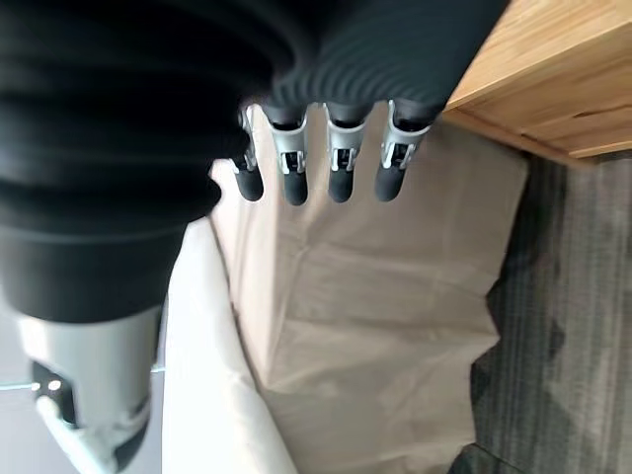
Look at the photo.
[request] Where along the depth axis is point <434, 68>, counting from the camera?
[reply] 72mm.
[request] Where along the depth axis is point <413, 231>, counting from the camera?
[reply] 454mm.
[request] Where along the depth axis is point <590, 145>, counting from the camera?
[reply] 451mm.
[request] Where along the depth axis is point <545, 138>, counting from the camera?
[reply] 437mm.
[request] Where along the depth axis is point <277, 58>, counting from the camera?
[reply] 60mm.
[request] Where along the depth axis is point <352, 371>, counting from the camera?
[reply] 422mm.
